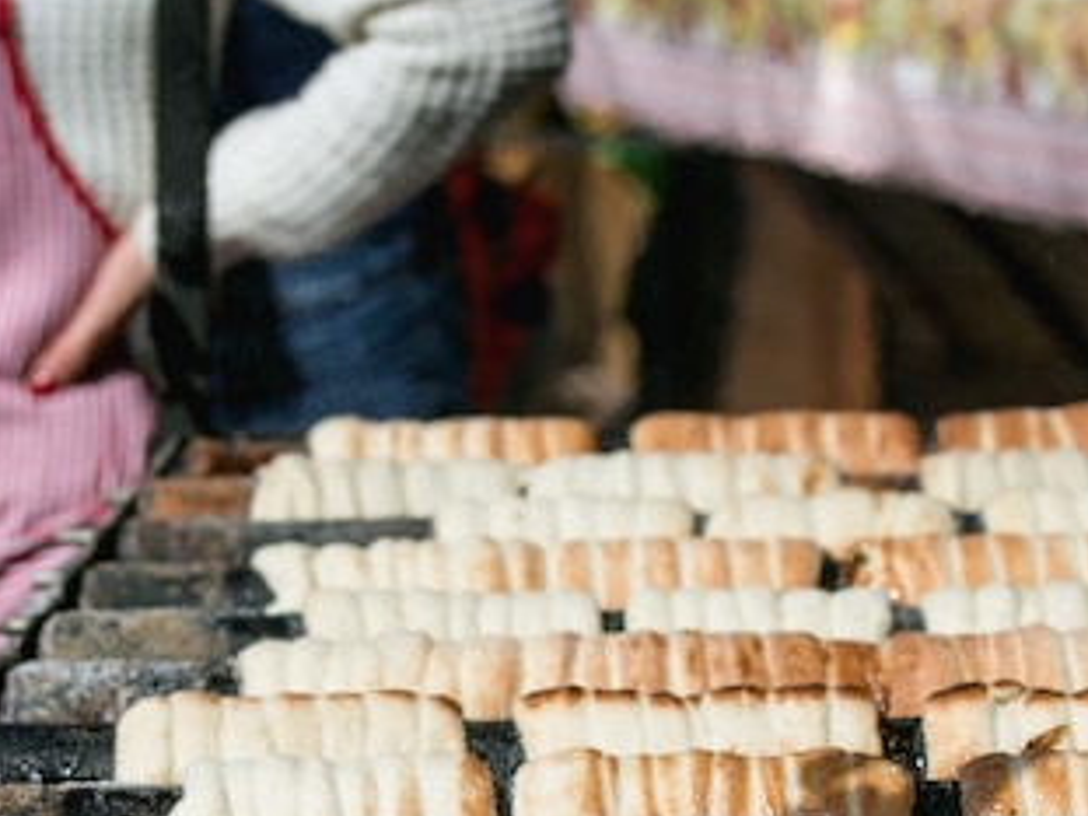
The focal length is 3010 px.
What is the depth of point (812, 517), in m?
2.779
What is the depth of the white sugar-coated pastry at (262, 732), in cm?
225.6
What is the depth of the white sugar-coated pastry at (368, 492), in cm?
286.9
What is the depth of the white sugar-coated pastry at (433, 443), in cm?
303.3
